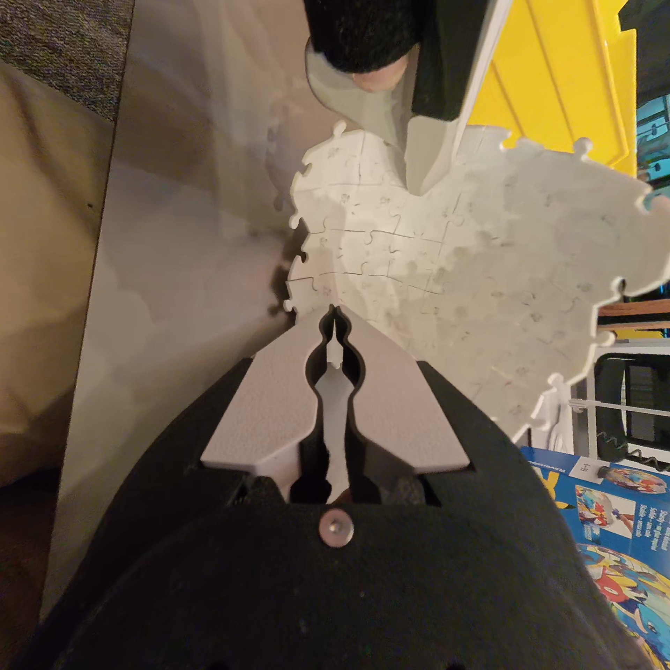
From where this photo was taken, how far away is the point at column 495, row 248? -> 128mm
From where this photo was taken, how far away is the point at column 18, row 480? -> 136mm
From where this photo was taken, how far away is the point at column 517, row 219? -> 118mm
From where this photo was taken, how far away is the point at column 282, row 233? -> 142mm
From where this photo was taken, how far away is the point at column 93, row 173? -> 121mm
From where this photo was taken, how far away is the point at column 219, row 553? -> 46mm
